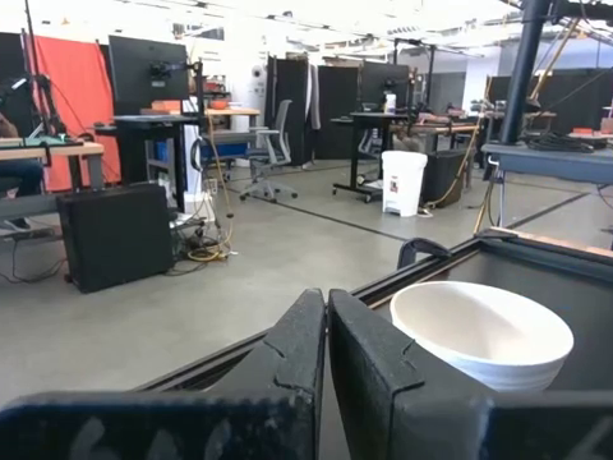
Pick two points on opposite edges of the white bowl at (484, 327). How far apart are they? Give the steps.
Actual size ≈ 14.5 cm
Edges: (411, 286), (558, 370)
Size in pixels = √((558 - 411)² + (370 - 286)²) = 169 px
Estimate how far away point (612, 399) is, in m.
0.04
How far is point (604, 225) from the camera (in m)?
3.73
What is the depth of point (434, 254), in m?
0.68
